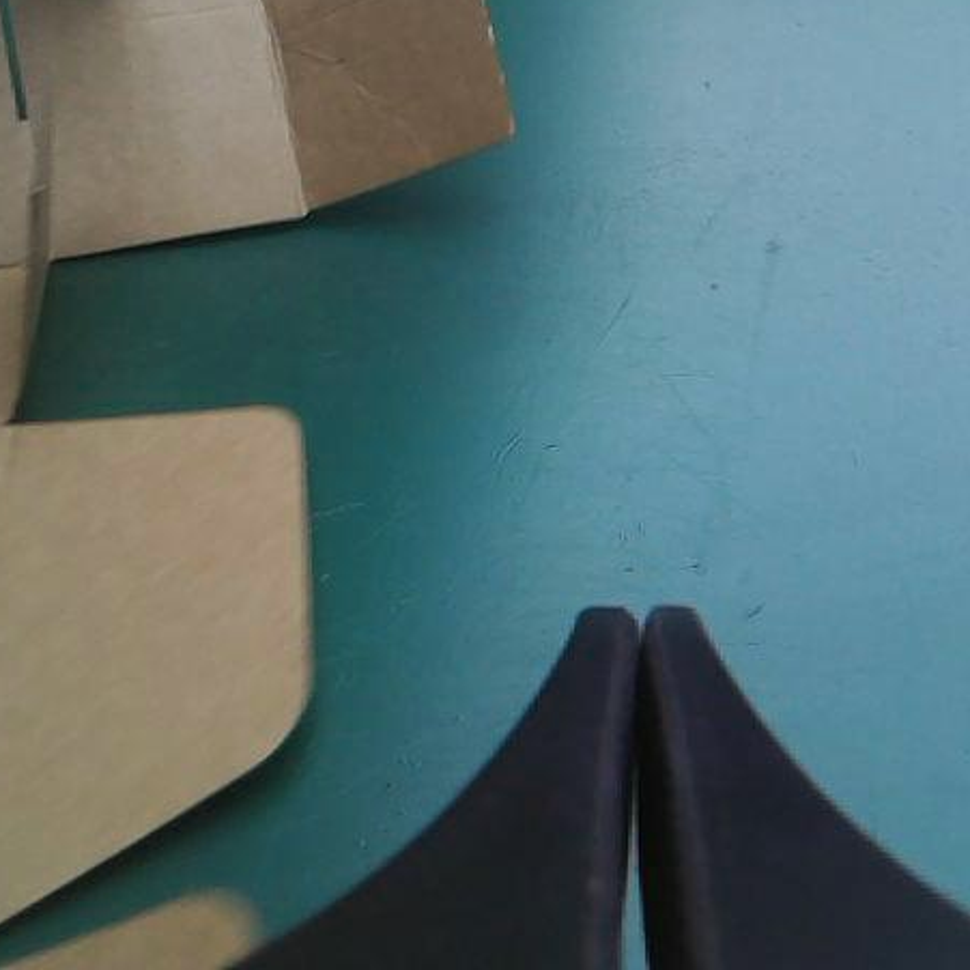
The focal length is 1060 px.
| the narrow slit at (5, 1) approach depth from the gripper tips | 0.344 metres |
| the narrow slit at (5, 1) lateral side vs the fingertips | left |
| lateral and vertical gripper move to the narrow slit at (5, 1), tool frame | left 0.245 metres, up 0.072 metres |
